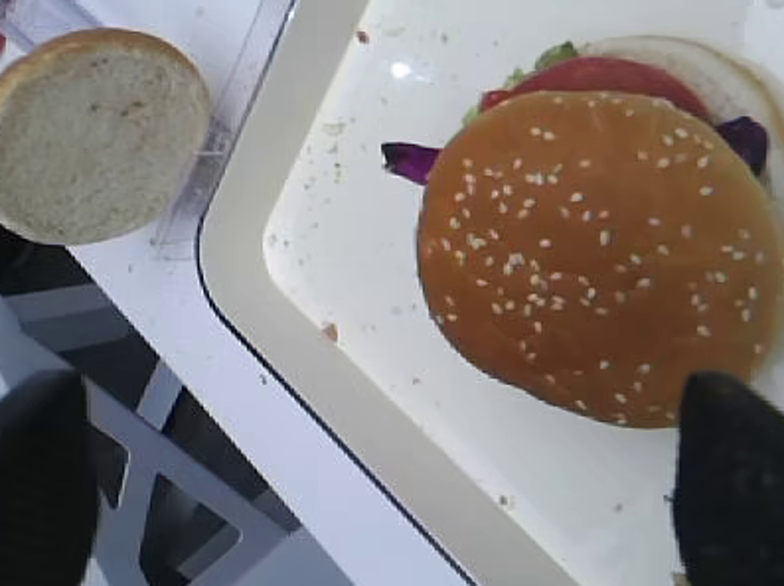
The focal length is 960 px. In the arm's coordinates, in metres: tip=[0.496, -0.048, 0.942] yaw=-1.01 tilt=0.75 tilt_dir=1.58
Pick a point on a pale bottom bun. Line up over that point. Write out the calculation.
Pale bottom bun: pixel (85, 137)
Where the gripper would land: (710, 328)
Offset right in the image ≈ -0.212 m
Offset up in the image ≈ 0.044 m
Image right, in the arm's axes = (cos(yaw), sin(yaw)) = (cos(-1.01), sin(-1.01)) = (0.532, -0.847)
Image up, in the arm's axes = (-sin(yaw), cos(yaw)) = (0.847, 0.532)
Move = offset right * image right + offset up * image up = -0.212 * (0.532, -0.847) + 0.044 * (0.847, 0.532) = (-0.076, 0.203) m
New position = tip + move = (0.496, -0.048) + (-0.076, 0.203) = (0.420, 0.155) m
Length of the move = sqrt((-0.076)^2 + 0.203^2) = 0.217 m
Lined up already (within 0.02 m)? 0.217 >= 0.02, so no
